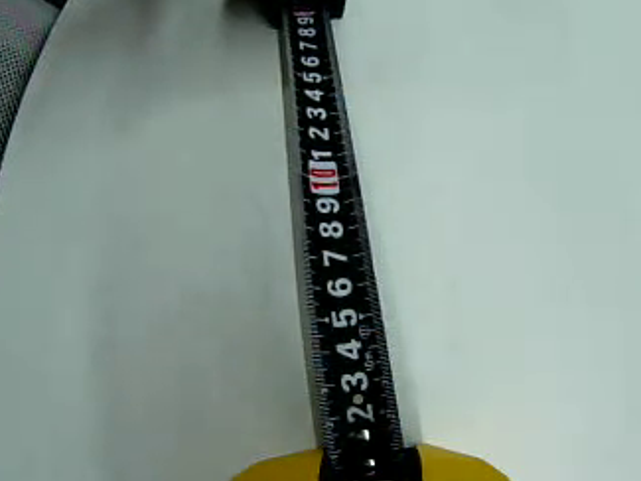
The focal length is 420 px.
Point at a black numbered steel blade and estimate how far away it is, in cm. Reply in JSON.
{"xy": [348, 349], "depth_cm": 11.4}
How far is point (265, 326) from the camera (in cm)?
13.7
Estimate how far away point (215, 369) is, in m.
0.133
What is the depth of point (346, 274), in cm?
12.2
